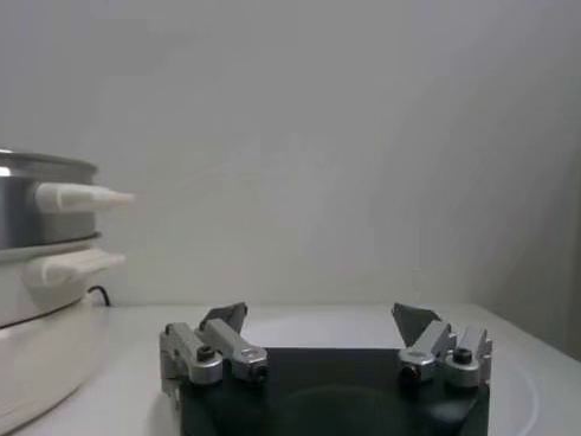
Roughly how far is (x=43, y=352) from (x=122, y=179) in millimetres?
417

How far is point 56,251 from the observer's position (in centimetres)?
32.4

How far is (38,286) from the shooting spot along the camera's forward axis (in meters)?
0.310

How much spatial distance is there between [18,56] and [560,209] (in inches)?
39.44

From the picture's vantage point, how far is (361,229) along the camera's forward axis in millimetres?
694

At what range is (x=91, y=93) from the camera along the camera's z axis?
680 mm

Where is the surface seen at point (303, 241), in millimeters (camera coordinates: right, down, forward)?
(24, 41, 694)

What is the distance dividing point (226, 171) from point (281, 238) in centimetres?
15.3

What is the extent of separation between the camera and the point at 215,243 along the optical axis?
69.3cm

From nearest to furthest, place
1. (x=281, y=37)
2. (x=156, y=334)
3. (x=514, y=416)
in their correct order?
(x=514, y=416), (x=156, y=334), (x=281, y=37)

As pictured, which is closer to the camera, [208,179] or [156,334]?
[156,334]

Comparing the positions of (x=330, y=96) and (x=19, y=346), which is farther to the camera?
(x=330, y=96)

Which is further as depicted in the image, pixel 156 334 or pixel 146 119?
pixel 146 119

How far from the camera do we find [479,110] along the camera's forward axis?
0.682 m

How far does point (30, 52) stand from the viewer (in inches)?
26.60

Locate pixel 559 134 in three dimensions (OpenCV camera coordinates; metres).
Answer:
(0.490, -0.152, 0.687)

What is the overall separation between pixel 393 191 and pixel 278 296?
280 millimetres

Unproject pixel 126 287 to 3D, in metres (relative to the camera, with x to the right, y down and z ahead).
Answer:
(-0.292, 0.123, 0.696)

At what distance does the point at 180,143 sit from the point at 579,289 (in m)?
0.784

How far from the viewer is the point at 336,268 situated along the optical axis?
27.48 inches

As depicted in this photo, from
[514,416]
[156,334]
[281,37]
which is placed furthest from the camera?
[281,37]

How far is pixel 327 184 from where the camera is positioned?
0.689m

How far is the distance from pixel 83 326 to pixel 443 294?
582 mm
